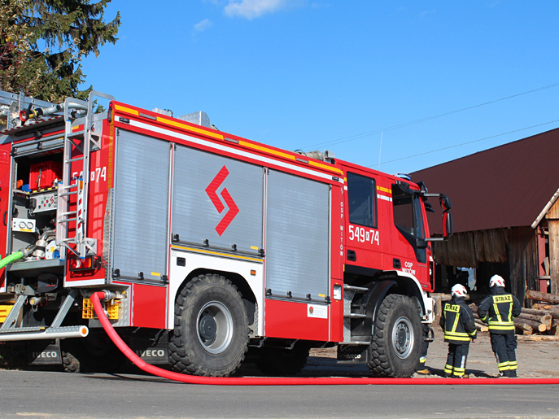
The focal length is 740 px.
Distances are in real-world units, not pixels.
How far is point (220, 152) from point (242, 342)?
8.21 ft

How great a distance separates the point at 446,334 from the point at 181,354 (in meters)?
6.27

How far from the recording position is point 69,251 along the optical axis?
8.76 meters

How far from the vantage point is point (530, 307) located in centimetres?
2496

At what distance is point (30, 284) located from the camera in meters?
9.65

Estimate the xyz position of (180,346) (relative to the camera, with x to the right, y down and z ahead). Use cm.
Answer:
(-119, 164, 890)

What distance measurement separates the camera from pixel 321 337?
11150mm

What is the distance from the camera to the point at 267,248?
34.1 feet

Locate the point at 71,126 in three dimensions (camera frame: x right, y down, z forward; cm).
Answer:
(-255, -102, 915)

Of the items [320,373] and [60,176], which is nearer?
[60,176]

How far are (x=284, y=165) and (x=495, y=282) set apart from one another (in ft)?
17.3

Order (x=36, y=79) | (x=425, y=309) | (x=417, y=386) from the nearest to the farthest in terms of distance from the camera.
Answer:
(x=417, y=386)
(x=425, y=309)
(x=36, y=79)

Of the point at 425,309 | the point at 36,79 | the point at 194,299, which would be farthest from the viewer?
the point at 36,79

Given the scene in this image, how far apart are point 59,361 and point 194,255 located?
2.56m

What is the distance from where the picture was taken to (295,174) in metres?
11.1

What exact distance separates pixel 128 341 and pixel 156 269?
985 mm

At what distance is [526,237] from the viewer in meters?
26.2

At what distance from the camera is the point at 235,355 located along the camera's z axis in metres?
9.53

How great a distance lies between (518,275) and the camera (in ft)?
86.8

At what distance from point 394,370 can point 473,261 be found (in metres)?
18.4

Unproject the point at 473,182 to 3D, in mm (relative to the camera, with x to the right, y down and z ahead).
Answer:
(8313, -1147, 31746)

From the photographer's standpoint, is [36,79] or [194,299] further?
[36,79]
